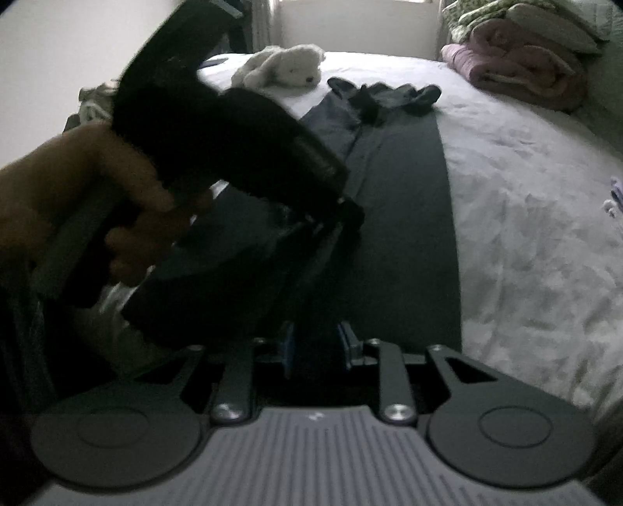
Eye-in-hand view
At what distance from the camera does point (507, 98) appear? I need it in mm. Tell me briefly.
It's roughly 696 mm from the lens.
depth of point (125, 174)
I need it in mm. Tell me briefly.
It's about 110 mm away.
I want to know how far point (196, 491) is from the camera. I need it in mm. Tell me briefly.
33 mm.
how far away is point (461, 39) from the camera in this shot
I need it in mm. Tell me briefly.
I'd say 753 mm.
